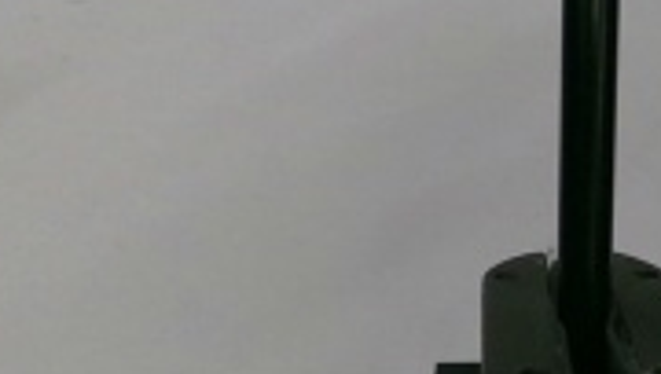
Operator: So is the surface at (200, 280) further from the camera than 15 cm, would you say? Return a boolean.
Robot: True
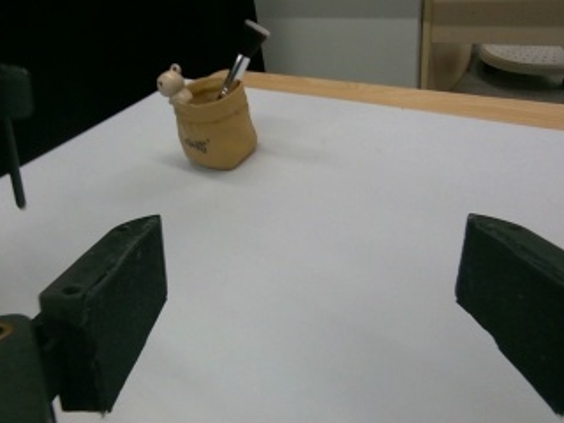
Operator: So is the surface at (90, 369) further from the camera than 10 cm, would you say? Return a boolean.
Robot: False
